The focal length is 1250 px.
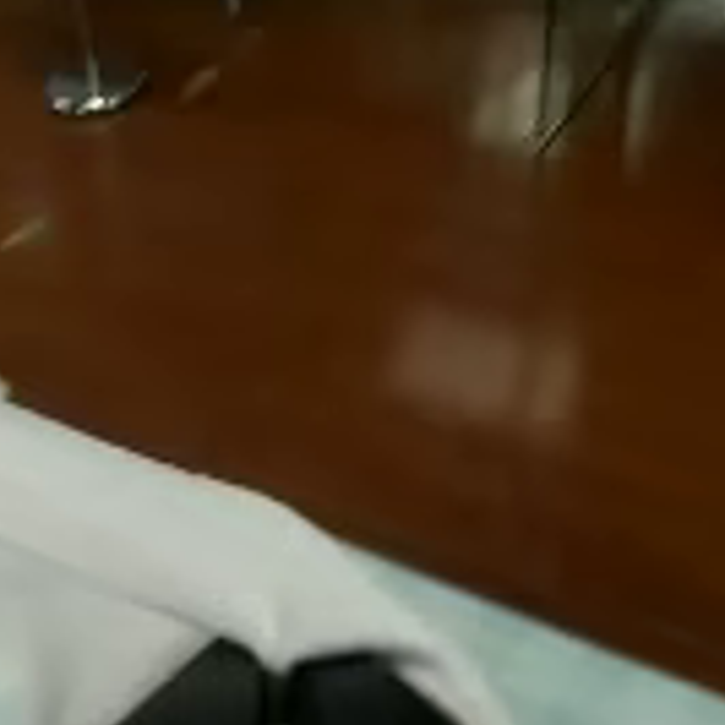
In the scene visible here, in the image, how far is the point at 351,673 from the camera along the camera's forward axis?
16.5 cm

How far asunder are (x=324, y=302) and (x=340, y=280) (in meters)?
0.05

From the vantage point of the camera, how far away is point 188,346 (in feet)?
5.59

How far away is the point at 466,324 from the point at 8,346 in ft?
2.09

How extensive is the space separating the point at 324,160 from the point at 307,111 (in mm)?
155

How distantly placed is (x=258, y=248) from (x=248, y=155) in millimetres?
257

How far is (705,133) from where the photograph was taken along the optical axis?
203.6cm

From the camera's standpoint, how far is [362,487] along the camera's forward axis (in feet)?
4.92

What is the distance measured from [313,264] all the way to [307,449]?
379 millimetres

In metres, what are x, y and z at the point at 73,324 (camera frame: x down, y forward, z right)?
(-0.054, 1.748, -0.409)

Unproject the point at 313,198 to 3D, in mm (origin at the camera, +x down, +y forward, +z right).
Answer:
(-255, 1955, -77)

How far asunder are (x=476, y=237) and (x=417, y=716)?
174.0 cm

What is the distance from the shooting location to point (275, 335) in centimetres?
171.5

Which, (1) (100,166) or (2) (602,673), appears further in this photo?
(1) (100,166)

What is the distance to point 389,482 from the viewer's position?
1503mm

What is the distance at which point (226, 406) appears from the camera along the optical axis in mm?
1611

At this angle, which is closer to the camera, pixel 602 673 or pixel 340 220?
pixel 602 673

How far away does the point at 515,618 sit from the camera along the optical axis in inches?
34.35

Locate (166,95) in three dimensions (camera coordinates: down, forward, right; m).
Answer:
(-0.473, 2.209, -0.348)

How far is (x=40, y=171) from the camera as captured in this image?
204.9cm

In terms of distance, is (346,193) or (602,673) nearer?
(602,673)
